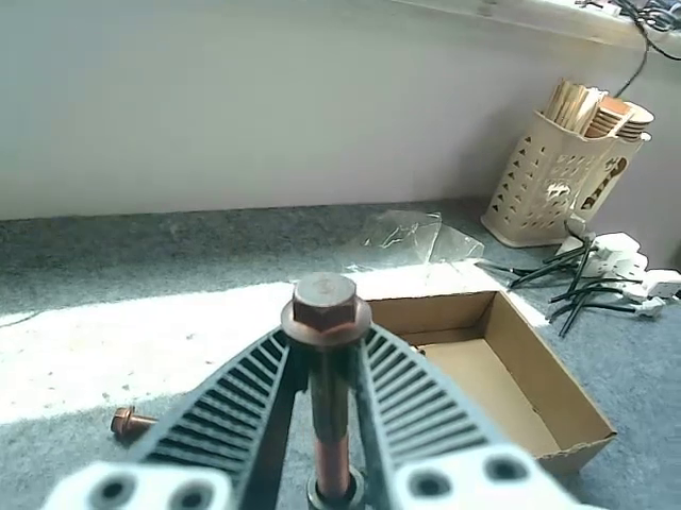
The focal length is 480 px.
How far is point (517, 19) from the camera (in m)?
0.502
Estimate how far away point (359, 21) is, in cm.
46.9
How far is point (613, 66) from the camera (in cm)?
65.5
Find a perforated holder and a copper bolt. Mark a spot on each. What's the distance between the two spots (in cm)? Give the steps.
Perforated holder: pixel (561, 172), depth: about 56.2 cm
Copper bolt: pixel (129, 425), depth: about 30.3 cm
Difference in the image plane: about 44.0 cm
Depth difference = 56.2 - 30.3 = 25.9 cm
Distance = sqrt(difference in the image plane^2 + depth difference^2) = sqrt(44.0^2 + 25.9^2) = 51.1 cm
